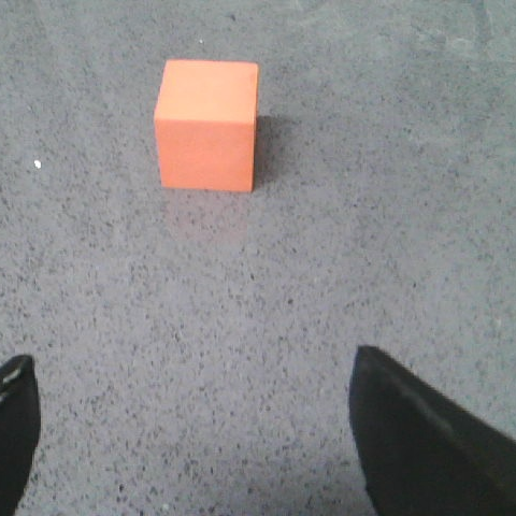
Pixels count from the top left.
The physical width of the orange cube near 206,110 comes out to 2.4 inches.
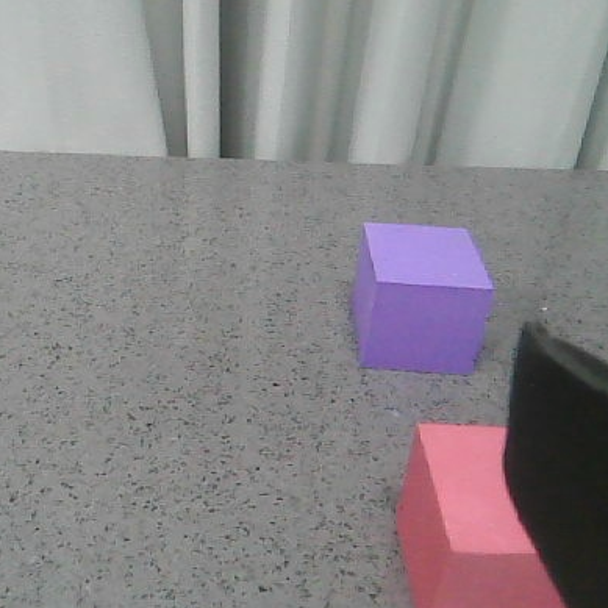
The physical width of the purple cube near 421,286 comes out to 3.1 inches.
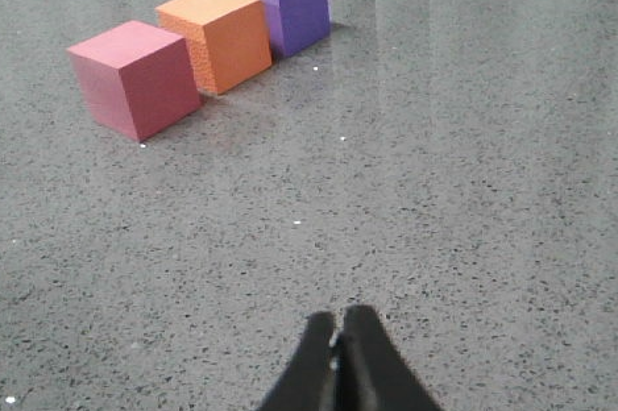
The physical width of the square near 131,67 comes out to 3.3 inches.
